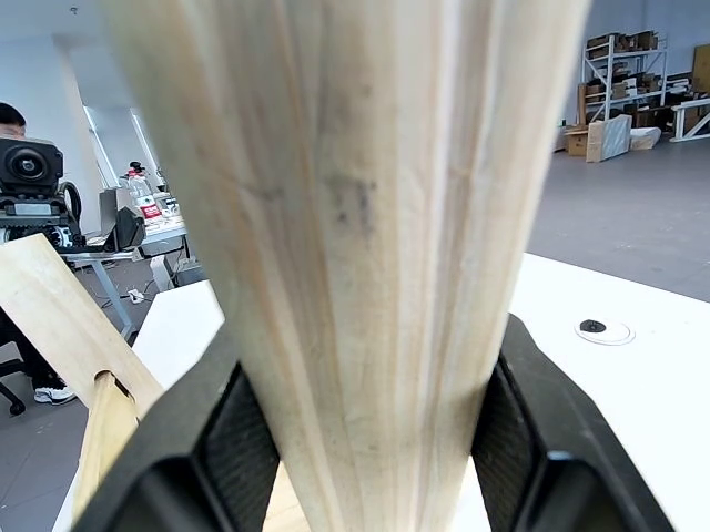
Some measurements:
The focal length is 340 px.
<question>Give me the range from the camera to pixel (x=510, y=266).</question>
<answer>It's about 5.1 cm away.</answer>
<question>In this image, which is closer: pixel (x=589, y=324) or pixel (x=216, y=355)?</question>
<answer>Pixel (x=216, y=355) is in front.</answer>
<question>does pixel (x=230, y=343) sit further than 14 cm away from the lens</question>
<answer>Nope.</answer>
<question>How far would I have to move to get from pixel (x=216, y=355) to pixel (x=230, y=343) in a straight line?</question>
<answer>0.3 cm or so.</answer>
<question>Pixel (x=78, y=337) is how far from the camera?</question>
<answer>It's about 22.7 cm away.</answer>
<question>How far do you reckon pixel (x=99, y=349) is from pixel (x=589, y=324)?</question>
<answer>Estimated: 48.9 cm.</answer>
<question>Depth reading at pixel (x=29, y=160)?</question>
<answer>Around 26.1 cm.</answer>
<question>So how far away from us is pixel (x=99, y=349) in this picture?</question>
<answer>Estimated at 23.5 cm.</answer>
